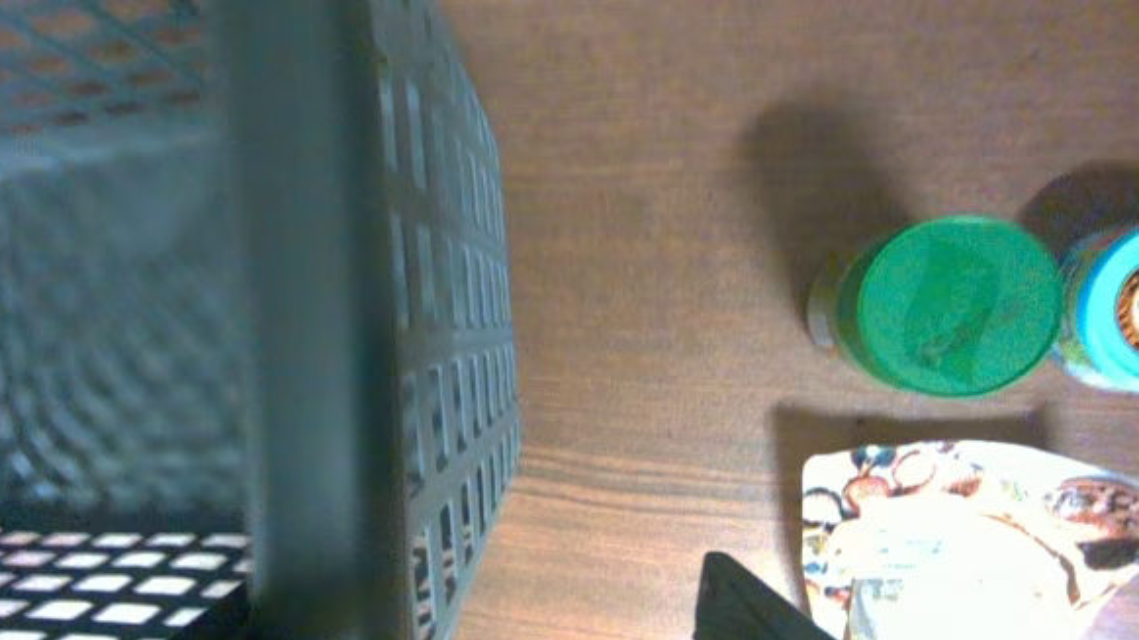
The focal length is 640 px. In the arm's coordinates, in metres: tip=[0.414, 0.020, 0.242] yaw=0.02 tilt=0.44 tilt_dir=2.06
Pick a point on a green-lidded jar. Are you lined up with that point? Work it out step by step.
Green-lidded jar: pixel (936, 312)
Spot straight below the gripper: (607, 399)
Error right in the picture ≈ 0.122 m
Error up in the picture ≈ 0.045 m
Picture right, in the arm's axes = (cos(yaw), sin(yaw)) = (cos(0.02), sin(0.02)) = (1.000, 0.020)
Picture up, in the arm's axes = (-sin(yaw), cos(yaw)) = (-0.020, 1.000)
Move = error right × picture right + error up × picture up = 0.122 × (1.000, 0.020) + 0.045 × (-0.020, 1.000) = (0.121, 0.047) m
Goal = tip + move = (0.414, 0.020) + (0.121, 0.047) = (0.535, 0.067) m
Distance to move = √(0.121² + 0.047²) = 0.130 m
Lined up (within 0.02 m)? 0.130 ≥ 0.02, so no
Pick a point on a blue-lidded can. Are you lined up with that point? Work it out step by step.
Blue-lidded can: pixel (1096, 343)
Spot straight below the gripper: (607, 399)
Error right in the picture ≈ 0.201 m
Error up in the picture ≈ 0.033 m
Picture right, in the arm's axes = (cos(yaw), sin(yaw)) = (cos(0.02), sin(0.02)) = (1.000, 0.020)
Picture up, in the arm's axes = (-sin(yaw), cos(yaw)) = (-0.020, 1.000)
Move = error right × picture right + error up × picture up = 0.201 × (1.000, 0.020) + 0.033 × (-0.020, 1.000) = (0.200, 0.037) m
Goal = tip + move = (0.414, 0.020) + (0.200, 0.037) = (0.614, 0.057) m
Distance to move = √(0.200² + 0.037²) = 0.203 m
Lined up (within 0.02 m)? 0.203 ≥ 0.02, so no
